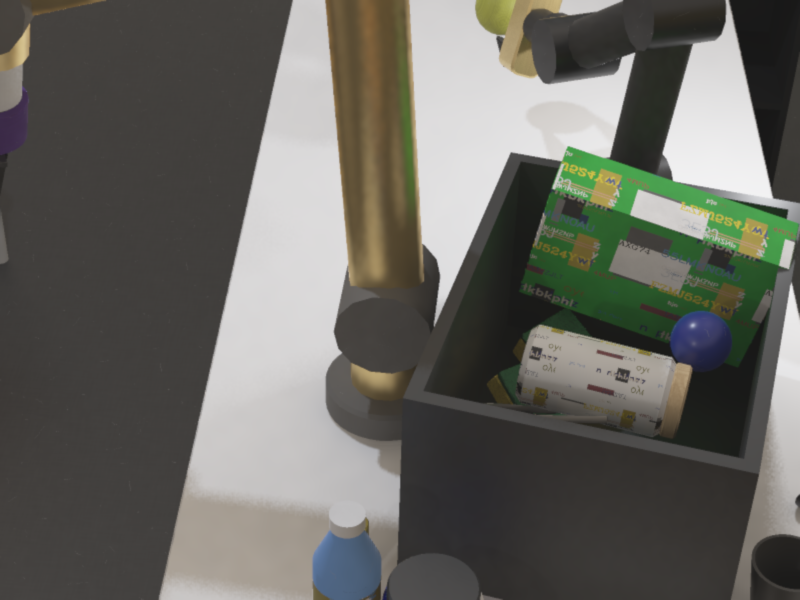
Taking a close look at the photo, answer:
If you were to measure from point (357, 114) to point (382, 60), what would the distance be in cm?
5.9

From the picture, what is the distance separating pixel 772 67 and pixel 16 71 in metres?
1.945

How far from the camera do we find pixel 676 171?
2.050 meters

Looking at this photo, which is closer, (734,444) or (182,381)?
(734,444)

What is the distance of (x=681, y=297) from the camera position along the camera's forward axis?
5.244ft

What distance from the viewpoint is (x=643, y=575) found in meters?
1.416

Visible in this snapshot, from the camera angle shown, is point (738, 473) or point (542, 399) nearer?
point (738, 473)

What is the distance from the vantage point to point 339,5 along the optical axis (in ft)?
4.522

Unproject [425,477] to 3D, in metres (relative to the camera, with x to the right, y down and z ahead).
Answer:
(0.022, 0.156, 1.420)

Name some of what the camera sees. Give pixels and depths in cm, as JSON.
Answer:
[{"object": "bottle", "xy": [346, 558], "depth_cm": 132.0}, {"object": "box", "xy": [654, 251], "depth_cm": 156.4}]

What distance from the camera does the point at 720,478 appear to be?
52.11 inches

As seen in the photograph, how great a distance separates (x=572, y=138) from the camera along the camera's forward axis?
2105mm

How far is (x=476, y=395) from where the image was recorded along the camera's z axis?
1.677m

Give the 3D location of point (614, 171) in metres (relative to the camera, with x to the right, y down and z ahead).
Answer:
(0.208, -0.125, 1.573)

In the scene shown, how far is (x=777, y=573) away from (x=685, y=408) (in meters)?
0.263

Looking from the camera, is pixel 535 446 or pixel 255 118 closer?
pixel 535 446

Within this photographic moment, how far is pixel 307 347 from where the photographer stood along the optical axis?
5.777ft

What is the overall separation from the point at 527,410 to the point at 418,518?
0.159m
